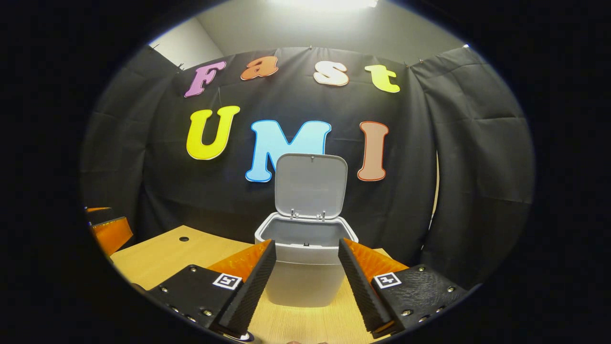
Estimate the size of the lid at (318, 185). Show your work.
Physical size ≈ 19.2 cm
Edges: (275, 184), (345, 187)
Size in the image = √((345 - 275)² + (187 - 184)²) = 70 px
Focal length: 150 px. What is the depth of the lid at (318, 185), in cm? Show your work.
Depth = focal length × physical size / size in the image = 150 × 19.2 / 70 = 41.1 cm
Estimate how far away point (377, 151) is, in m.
0.617
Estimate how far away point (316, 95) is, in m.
0.606
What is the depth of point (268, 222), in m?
0.341
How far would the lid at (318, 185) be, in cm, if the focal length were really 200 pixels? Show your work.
Depth = focal length × physical size / size in the image = 200 × 19.2 / 70 = 54.9 cm
